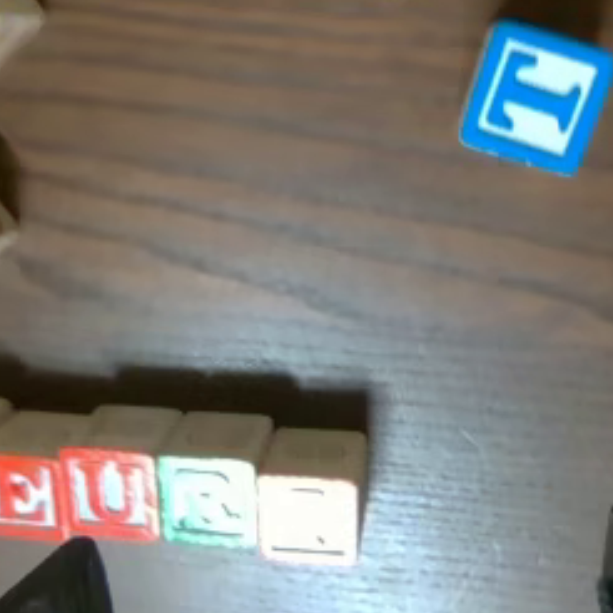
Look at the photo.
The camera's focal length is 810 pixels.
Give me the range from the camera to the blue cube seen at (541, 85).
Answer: Roughly 19.3 cm
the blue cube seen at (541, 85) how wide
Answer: Roughly 3.1 cm
